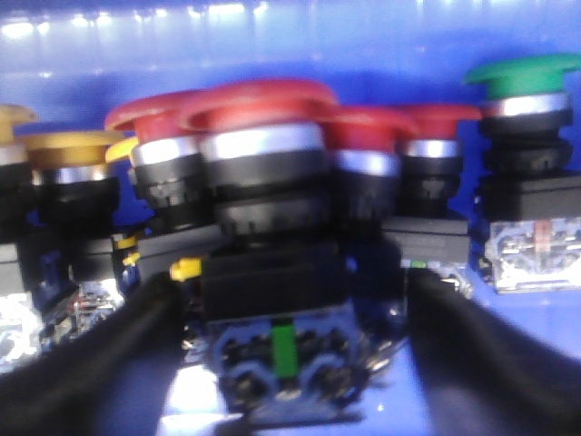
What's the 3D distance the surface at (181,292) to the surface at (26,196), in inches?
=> 2.5
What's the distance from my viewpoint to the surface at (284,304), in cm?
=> 9.5
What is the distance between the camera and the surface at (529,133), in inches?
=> 5.8
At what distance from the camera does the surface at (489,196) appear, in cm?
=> 15.4
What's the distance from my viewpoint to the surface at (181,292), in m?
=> 0.107
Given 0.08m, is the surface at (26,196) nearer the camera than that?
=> Nope.
